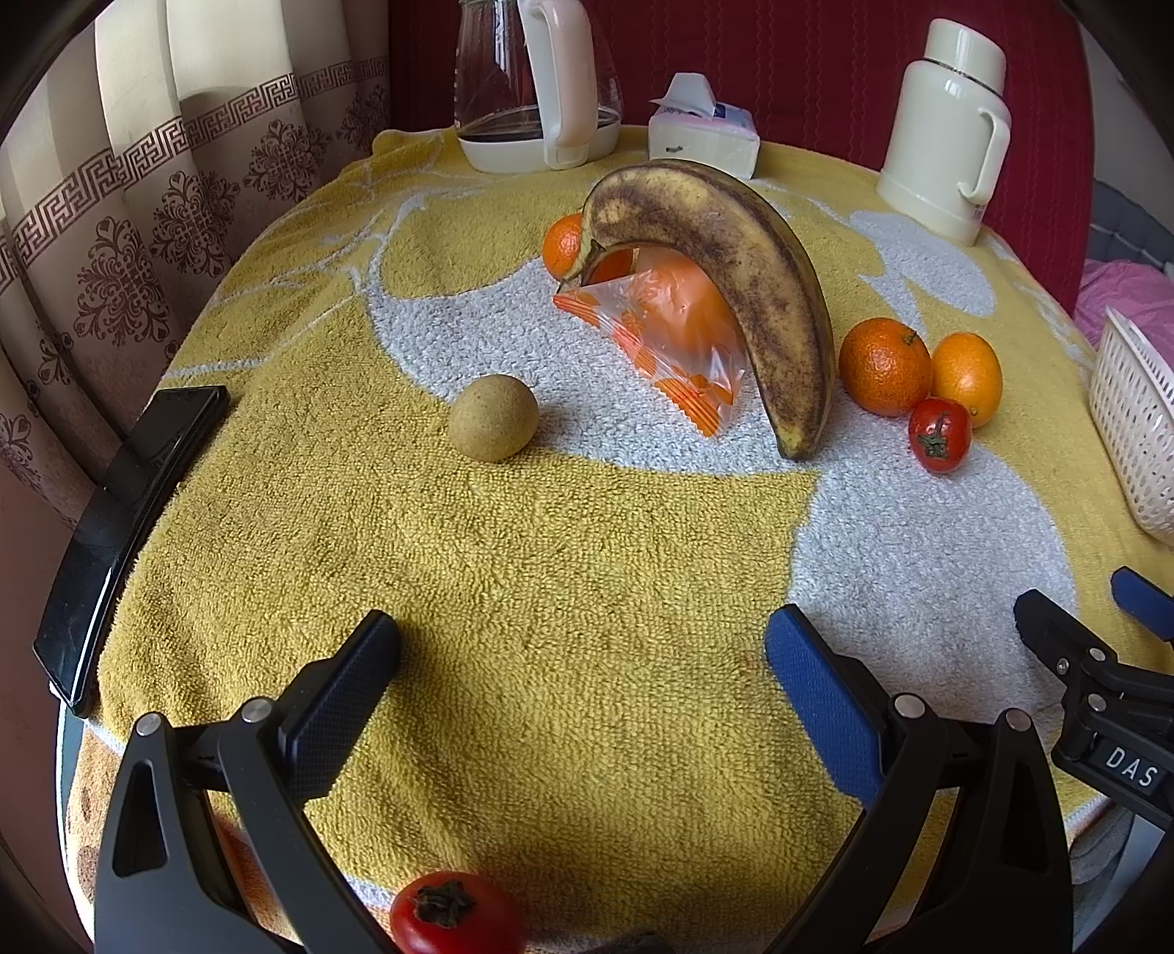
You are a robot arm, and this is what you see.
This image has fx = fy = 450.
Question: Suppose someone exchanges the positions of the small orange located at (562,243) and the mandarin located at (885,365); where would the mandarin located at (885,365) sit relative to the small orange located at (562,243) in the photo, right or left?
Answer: left

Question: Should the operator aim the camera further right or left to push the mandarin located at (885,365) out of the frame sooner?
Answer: left

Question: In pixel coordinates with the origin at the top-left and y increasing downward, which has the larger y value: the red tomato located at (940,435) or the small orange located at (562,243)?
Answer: the red tomato

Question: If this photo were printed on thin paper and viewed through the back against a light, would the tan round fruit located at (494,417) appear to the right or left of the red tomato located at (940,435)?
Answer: right

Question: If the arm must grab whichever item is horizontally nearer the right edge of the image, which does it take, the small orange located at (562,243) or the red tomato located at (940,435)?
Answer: the red tomato

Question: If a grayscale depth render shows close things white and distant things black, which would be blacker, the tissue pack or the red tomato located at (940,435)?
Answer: the tissue pack

